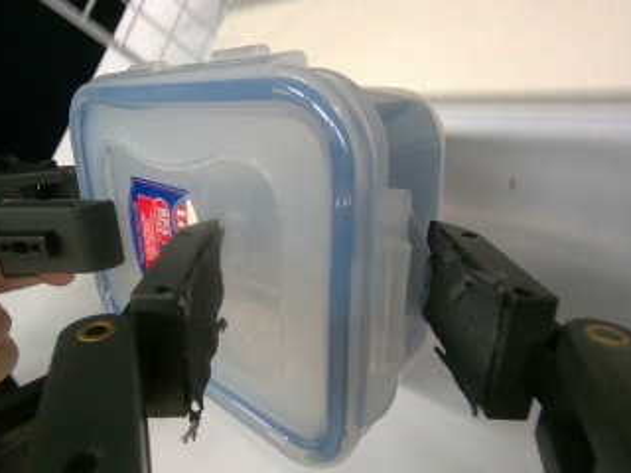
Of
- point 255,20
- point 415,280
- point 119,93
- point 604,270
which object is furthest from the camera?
point 255,20

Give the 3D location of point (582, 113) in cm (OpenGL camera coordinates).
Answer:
(9.8, 4.6, -16.6)

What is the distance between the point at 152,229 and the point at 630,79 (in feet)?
0.546

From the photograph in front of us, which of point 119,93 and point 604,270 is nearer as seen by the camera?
point 119,93

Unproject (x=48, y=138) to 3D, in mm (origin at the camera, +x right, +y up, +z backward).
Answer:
(-358, 131, -543)

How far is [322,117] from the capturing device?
7.0 cm

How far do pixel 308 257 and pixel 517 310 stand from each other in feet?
0.117

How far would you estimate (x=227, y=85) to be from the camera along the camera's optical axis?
3.30 inches

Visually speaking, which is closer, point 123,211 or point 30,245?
point 30,245

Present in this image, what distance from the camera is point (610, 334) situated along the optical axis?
0.225 ft

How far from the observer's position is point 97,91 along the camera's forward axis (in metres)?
0.137

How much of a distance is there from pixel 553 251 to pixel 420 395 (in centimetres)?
7.0

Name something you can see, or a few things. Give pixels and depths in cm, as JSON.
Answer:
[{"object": "container", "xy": [257, 257], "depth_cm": 9.1}]

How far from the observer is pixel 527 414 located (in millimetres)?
77

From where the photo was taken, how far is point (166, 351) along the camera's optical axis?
6.8 cm

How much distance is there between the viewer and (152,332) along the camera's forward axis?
0.067 meters

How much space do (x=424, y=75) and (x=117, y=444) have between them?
7.59 inches

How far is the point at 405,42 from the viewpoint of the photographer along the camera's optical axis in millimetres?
210
